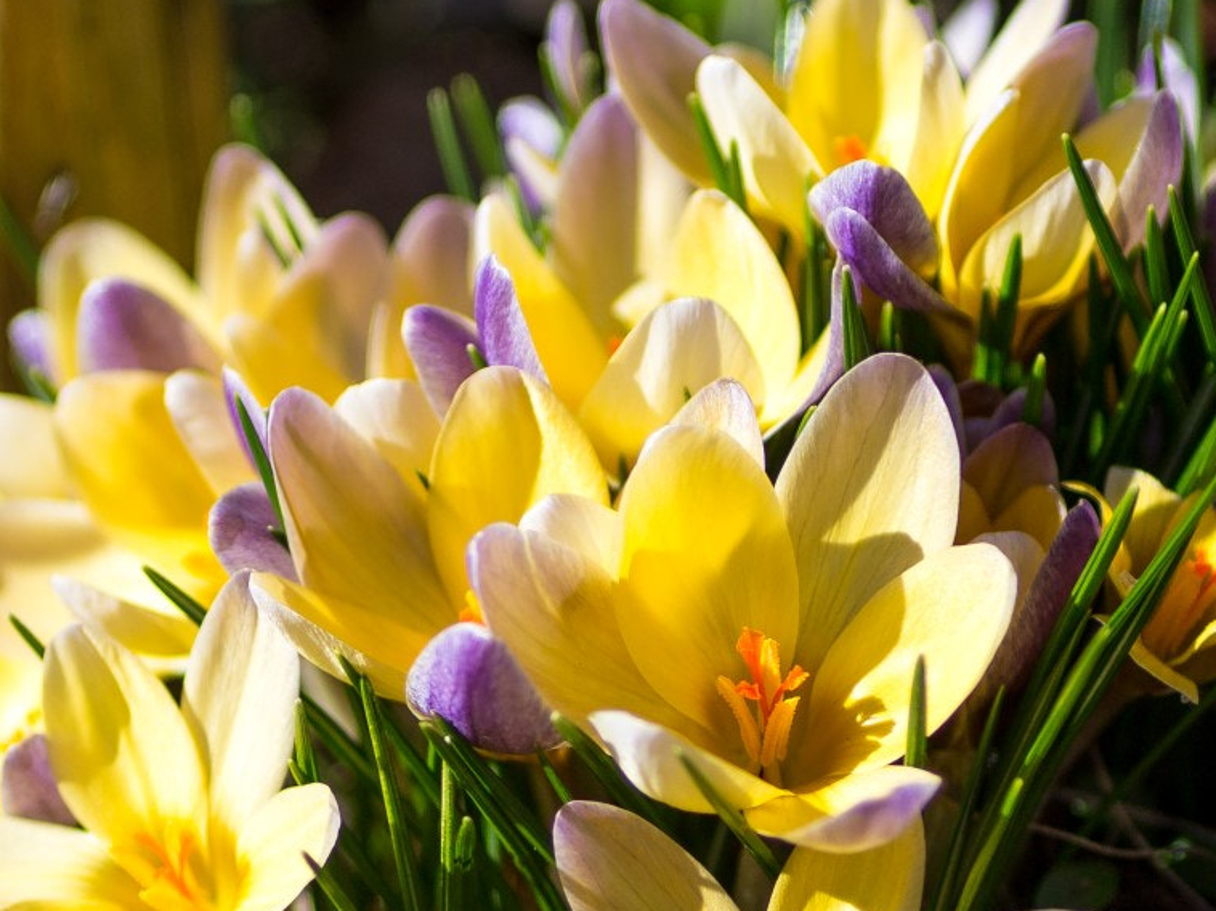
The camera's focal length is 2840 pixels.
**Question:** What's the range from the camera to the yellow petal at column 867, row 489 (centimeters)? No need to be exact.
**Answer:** ~28 centimeters

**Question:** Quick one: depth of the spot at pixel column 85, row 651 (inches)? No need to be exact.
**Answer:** ~12 inches

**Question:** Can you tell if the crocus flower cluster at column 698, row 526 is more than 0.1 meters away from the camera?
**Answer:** yes

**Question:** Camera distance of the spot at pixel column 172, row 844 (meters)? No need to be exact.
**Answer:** ~0.29 meters

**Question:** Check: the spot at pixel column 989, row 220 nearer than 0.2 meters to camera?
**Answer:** no

